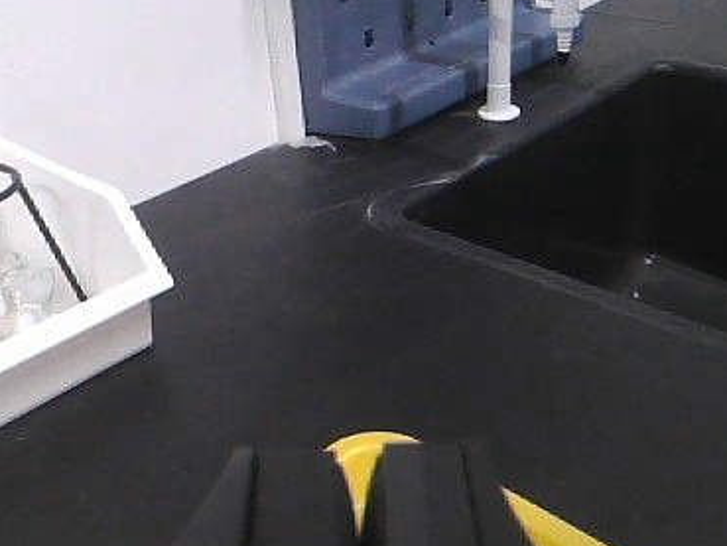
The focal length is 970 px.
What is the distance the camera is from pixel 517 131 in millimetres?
1007

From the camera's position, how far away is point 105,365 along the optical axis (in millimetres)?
678

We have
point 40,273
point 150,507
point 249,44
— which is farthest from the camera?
point 249,44

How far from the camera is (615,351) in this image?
66.7cm

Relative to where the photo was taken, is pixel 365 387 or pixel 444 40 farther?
pixel 444 40

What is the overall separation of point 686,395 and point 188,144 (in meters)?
0.530

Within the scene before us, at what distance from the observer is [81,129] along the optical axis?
847 mm

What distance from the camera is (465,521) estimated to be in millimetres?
108

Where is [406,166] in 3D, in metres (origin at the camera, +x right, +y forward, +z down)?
(0.043, 0.949, -0.104)

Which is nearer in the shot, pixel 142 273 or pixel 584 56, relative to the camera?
pixel 142 273

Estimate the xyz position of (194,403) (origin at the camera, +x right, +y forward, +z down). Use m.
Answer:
(-0.112, 0.643, 0.086)

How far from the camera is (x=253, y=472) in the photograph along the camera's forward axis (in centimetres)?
11.7

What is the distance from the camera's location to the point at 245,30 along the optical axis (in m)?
0.950

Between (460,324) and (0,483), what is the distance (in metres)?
0.325

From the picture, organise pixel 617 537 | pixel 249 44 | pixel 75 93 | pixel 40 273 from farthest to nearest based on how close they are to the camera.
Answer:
1. pixel 249 44
2. pixel 75 93
3. pixel 40 273
4. pixel 617 537

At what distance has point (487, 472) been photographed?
11.8 centimetres

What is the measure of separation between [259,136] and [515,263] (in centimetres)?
34.8

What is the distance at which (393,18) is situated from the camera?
3.480 feet

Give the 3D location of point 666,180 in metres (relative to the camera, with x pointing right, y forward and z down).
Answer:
(0.369, 1.190, -0.113)

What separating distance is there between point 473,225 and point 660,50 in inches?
16.42

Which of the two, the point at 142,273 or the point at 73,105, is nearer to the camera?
the point at 142,273

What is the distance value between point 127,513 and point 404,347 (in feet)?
0.738

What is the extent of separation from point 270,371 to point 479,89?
520 mm
